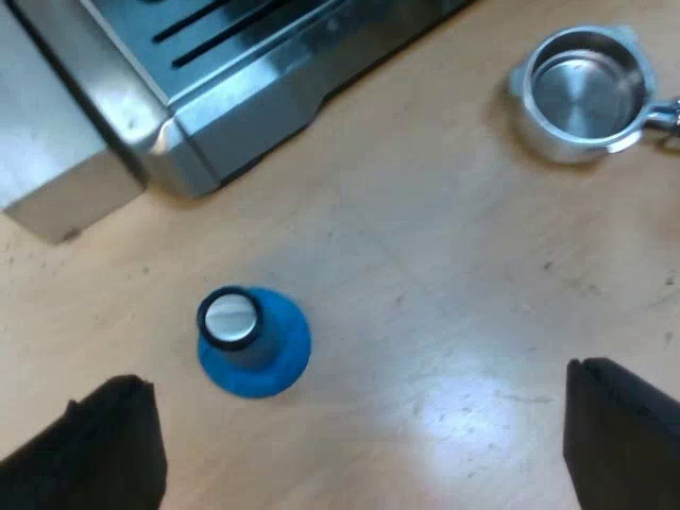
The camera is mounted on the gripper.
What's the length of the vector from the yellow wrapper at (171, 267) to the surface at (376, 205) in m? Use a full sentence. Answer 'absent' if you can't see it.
absent
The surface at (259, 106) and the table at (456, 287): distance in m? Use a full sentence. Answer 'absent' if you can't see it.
A straight line from the surface at (259, 106) to the table at (456, 287) would be 0.123 metres long.
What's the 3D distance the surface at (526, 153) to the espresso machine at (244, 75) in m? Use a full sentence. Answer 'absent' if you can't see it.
The Euclidean distance from the surface at (526, 153) to the espresso machine at (244, 75) measures 0.146 metres.
